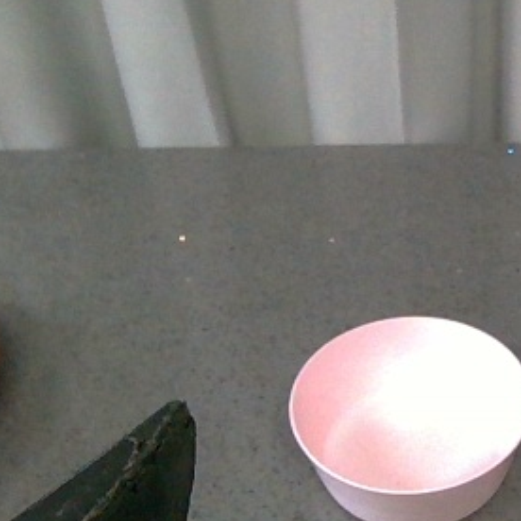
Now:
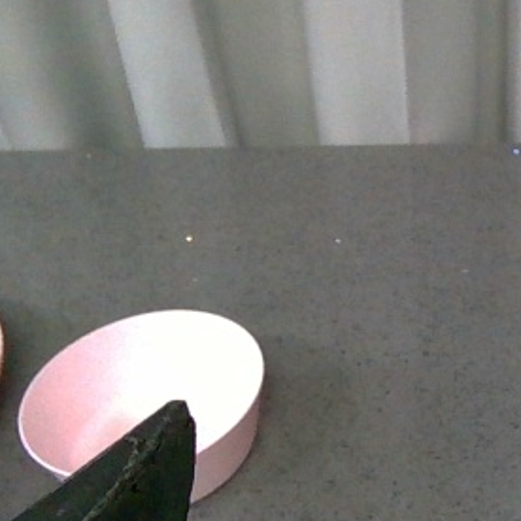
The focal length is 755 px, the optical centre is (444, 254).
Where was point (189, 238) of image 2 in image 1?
[183, 238]
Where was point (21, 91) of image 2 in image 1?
[15, 91]
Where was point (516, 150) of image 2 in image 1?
[510, 149]
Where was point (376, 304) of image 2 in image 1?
[370, 304]
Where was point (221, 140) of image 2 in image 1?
[215, 140]
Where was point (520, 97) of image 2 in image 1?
[514, 96]
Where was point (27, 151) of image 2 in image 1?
[21, 152]
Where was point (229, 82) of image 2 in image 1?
[223, 81]
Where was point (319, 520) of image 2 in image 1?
[312, 520]
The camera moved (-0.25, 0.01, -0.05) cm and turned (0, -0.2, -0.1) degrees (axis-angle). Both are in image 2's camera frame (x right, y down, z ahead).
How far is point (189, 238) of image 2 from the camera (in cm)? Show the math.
In image 1: (183, 238)
Lens distortion: small
Without the rotation = (183, 238) rotated by (0, 0.2, 0.1) degrees = (186, 238)
Shift in x = 186 − 189 = -3 px, too small to triangulate
Depth by eye ≈ 59.8 cm
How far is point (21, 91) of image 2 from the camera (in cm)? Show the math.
In image 1: (15, 91)
Lens distortion: too large to triangulate
Depth by eye ≈ 71.0 cm
